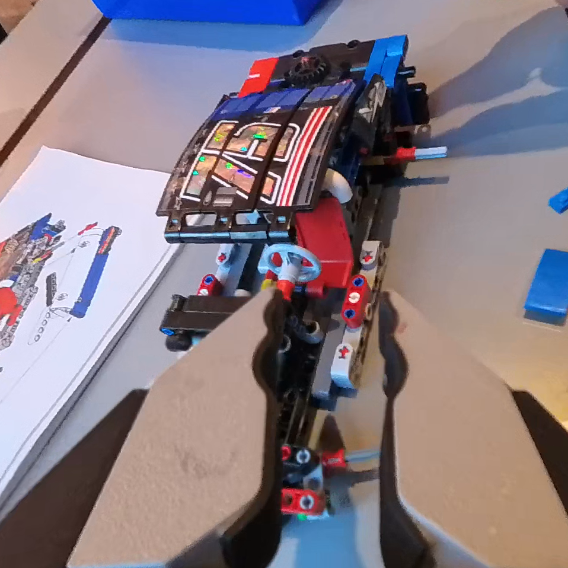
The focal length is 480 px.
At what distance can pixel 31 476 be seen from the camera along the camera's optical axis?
0.819 feet

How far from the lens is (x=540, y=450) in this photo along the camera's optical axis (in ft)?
0.24

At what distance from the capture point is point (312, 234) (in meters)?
0.22

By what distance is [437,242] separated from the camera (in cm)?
23.0

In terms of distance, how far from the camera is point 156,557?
0.06 m

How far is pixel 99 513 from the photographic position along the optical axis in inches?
2.76

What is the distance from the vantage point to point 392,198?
0.26 m

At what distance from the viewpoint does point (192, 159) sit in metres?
0.22

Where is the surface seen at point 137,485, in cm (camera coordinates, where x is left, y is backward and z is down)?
(2.2, -7.4, 3.2)

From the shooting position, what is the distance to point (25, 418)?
0.27 m
